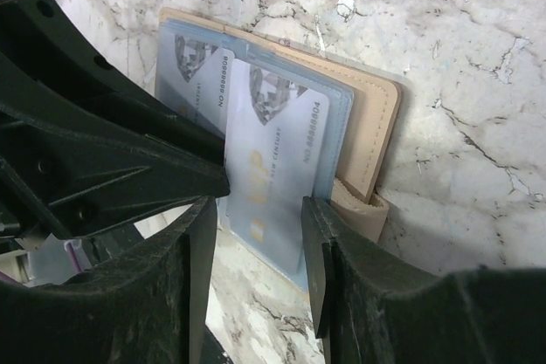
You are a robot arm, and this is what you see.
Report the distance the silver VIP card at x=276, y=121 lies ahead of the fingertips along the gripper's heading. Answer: roughly 2.7 centimeters
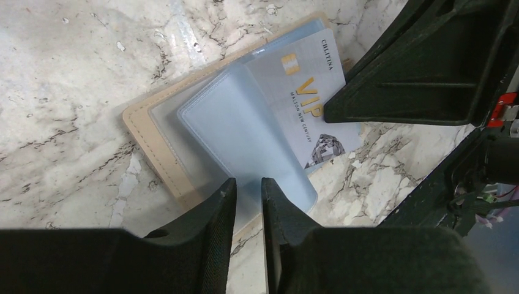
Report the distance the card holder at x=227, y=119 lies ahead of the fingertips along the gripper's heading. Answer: roughly 2.5 centimeters
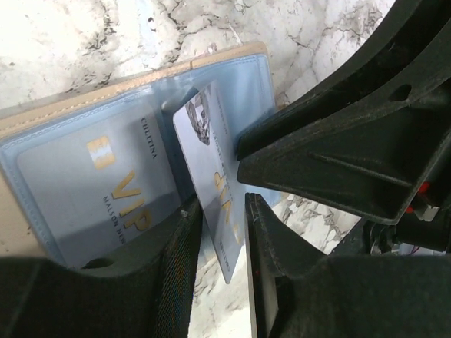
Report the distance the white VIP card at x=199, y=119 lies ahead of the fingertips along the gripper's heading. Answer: roughly 2.1 centimeters
